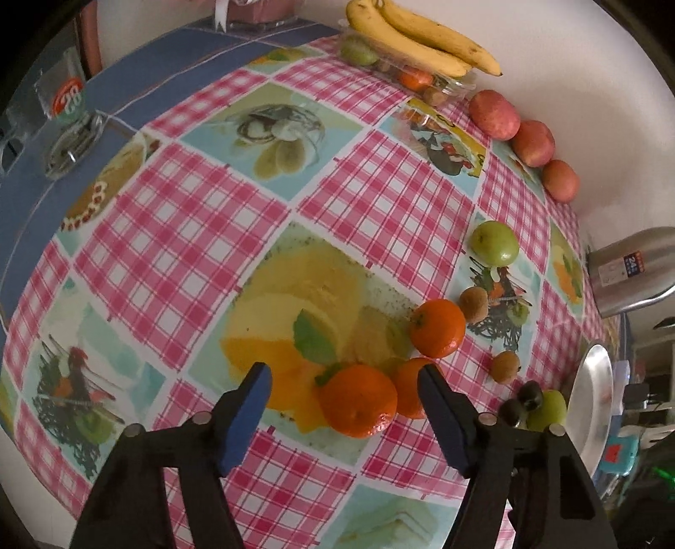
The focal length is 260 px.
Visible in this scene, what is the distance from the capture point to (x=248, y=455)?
12.1cm

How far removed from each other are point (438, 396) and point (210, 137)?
227 mm

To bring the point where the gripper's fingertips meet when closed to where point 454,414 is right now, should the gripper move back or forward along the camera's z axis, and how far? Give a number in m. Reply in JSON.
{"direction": "back", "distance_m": 0.055}

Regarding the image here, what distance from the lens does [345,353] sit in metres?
0.153

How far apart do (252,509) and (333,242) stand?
0.179 m

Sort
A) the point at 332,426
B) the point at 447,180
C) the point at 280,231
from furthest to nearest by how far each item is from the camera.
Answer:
the point at 447,180 > the point at 280,231 > the point at 332,426

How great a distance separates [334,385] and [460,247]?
0.505 feet

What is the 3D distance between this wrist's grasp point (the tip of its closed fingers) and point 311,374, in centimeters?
2.4

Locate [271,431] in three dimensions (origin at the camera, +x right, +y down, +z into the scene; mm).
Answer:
(-40, 76, 129)

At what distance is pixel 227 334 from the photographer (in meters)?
0.135

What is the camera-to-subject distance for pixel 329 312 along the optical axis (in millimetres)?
155

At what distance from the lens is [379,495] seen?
0.134m

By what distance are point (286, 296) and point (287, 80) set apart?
0.226m

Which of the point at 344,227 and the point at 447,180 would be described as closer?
the point at 344,227

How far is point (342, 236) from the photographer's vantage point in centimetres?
16.8

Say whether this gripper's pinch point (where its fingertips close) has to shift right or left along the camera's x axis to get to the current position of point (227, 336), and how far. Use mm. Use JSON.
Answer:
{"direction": "left", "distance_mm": 65}

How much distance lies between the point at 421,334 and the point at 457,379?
61 mm

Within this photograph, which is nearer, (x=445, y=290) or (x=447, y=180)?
(x=445, y=290)

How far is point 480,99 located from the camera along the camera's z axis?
0.234m

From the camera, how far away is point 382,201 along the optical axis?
18.6 centimetres

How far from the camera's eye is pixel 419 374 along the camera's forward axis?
0.345 feet

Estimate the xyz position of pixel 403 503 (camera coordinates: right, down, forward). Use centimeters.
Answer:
(4.4, 14.6, 13.7)

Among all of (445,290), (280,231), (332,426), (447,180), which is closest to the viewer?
(332,426)

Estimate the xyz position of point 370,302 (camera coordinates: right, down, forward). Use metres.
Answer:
(0.018, 0.003, 0.164)

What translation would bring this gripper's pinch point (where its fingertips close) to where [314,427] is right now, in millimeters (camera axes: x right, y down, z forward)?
(-16, 41, 6)

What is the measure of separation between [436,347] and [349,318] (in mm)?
55

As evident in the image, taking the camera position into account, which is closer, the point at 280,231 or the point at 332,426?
the point at 332,426
